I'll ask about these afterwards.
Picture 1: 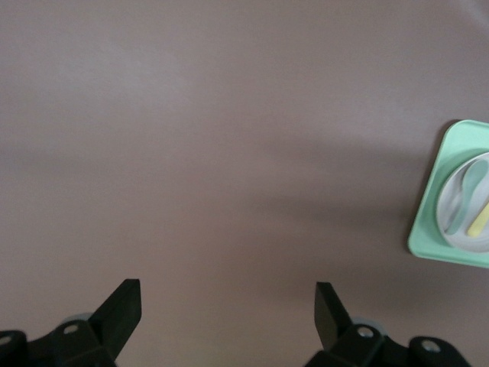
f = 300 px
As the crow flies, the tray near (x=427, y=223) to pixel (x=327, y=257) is 20.2 centimeters.
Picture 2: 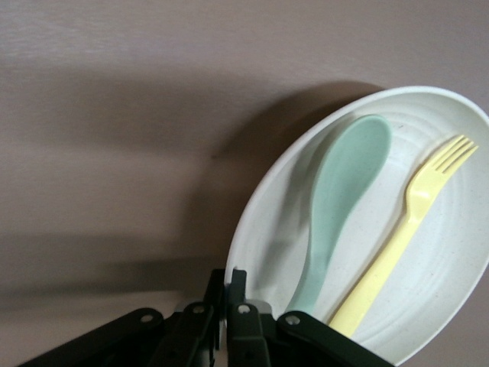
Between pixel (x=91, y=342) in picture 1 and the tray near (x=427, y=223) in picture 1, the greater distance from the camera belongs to the tray near (x=427, y=223) in picture 1.
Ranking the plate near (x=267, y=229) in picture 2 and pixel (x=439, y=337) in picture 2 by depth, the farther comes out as pixel (x=439, y=337) in picture 2.
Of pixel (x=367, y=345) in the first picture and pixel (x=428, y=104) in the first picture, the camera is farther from pixel (x=428, y=104) in the first picture.
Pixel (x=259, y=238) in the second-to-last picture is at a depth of 55.2 centimeters.
